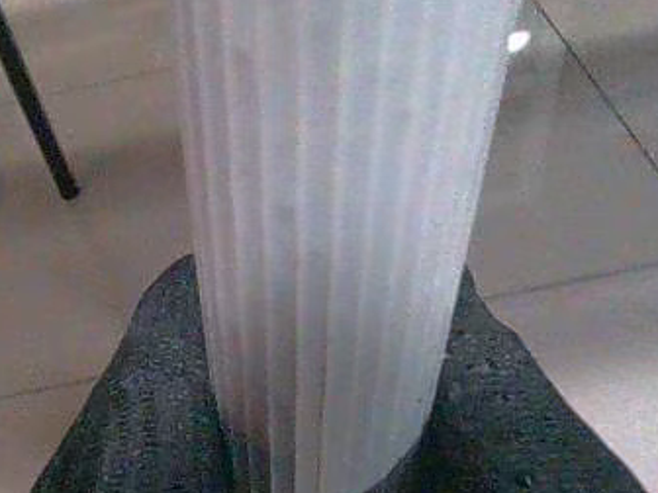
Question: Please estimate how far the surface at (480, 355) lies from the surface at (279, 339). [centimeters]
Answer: Taking depth into account, the surface at (480, 355) and the surface at (279, 339) are 2.2 cm apart.

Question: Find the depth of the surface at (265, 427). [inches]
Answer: Seen from the camera, the surface at (265, 427) lies at a depth of 2.6 in.

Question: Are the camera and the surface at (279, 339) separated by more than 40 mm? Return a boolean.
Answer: true

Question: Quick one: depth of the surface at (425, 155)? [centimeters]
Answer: The surface at (425, 155) sits 5.4 cm from the camera.

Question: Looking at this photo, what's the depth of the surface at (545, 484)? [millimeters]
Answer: The surface at (545, 484) appears at a camera distance of 63 mm.

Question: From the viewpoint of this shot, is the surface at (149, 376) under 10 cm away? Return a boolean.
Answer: true

